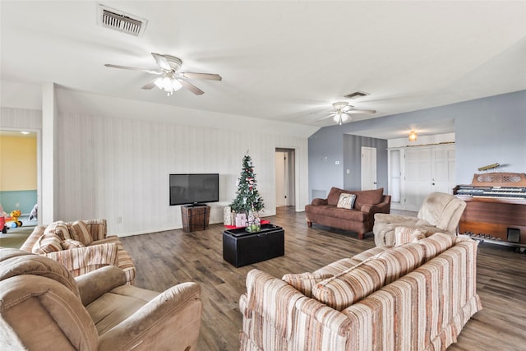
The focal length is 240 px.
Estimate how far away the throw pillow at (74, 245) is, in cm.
214.5
